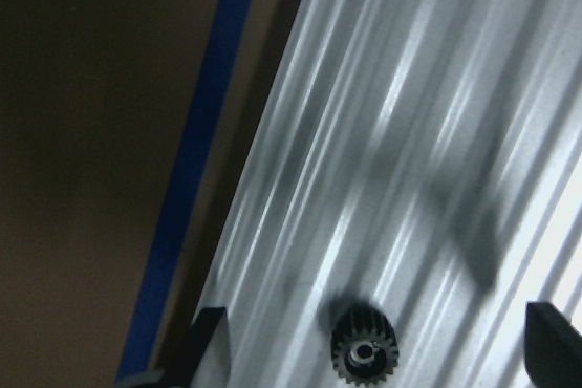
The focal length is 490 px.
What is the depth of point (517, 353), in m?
0.168
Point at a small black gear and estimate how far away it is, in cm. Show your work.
Position in the image: (364, 347)
Endpoints: (331, 345), (396, 345)
Apparent size = 396 - 331 = 65 px
Actual size ≈ 2.1 cm
Distance = focal length * actual size / apparent size = 490 * 2.1 / 65 = 15.8 cm
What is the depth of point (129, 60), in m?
0.156
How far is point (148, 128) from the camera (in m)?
0.160
